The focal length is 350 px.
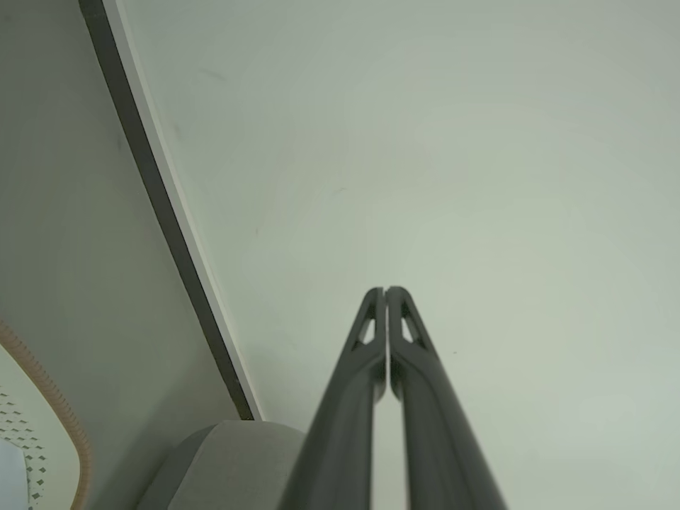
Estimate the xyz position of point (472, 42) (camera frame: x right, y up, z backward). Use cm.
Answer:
(19.9, 31.9, -50.4)

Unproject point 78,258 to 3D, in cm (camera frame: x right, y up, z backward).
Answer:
(-39.4, -0.6, -55.4)

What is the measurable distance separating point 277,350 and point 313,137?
509 millimetres

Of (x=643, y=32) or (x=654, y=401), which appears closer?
(x=643, y=32)

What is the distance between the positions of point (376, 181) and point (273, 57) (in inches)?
10.00

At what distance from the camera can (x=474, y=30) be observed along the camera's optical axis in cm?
49.7

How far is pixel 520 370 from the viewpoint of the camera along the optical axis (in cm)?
76.0

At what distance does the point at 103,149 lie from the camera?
0.609m

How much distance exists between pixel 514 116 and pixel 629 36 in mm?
190

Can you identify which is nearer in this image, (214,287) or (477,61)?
(477,61)

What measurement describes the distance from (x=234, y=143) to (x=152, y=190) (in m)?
0.195

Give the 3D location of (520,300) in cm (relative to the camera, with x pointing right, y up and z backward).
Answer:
(37.7, -9.5, -68.1)

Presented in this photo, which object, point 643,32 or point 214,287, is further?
point 214,287

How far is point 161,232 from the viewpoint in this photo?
0.734 metres

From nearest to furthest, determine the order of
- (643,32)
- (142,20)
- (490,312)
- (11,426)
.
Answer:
(11,426)
(643,32)
(142,20)
(490,312)

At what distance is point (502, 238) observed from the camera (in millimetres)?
629

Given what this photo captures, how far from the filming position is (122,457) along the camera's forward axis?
59.9cm

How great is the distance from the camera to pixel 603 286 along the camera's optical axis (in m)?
0.632

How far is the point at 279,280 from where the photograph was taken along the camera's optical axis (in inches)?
29.65

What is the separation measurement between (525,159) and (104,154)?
70.6cm

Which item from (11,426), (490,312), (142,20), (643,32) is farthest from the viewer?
(490,312)

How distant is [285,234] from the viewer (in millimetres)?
701

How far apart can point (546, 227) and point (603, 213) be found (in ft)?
0.329
